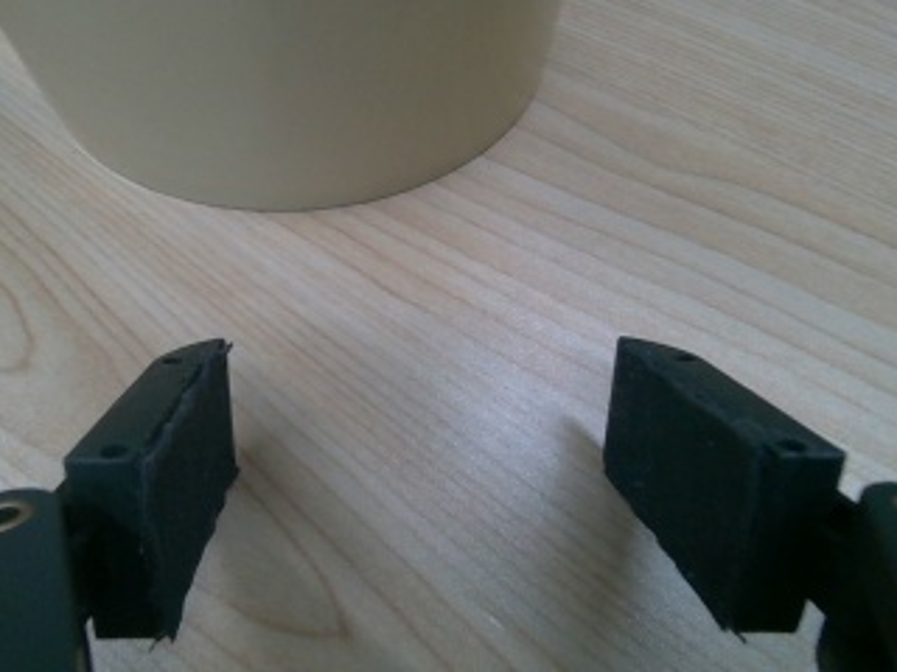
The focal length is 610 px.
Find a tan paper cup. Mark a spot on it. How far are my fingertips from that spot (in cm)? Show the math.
Where the fingertips would meet: at (417, 371), depth ≈ 11.2 cm
Tan paper cup: at (256, 105), depth ≈ 11.0 cm
Ahead = object depth - fingertip depth = 11.0 - 11.2 = -0.2 cm
Right of the fingertips ≈ -2.9 cm
Down from the fingertips ≈ -4.8 cm
Distance = sqrt(ahead^2 + right^2 + down^2) = sqrt((-0.2)^2 + (-2.9)^2 + (-4.8)^2) = 5.6 cm
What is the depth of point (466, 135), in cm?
13.4
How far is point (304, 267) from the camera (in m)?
0.127
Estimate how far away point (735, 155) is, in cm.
14.4
